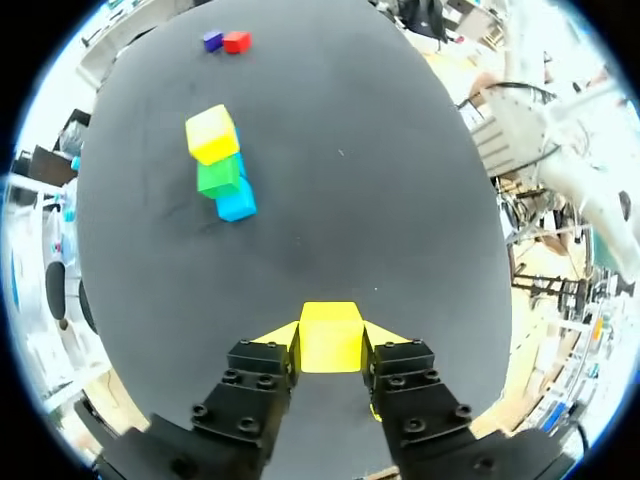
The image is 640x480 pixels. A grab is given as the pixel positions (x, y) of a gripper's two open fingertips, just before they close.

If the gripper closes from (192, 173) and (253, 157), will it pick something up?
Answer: Yes

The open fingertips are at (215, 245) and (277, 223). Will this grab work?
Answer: No

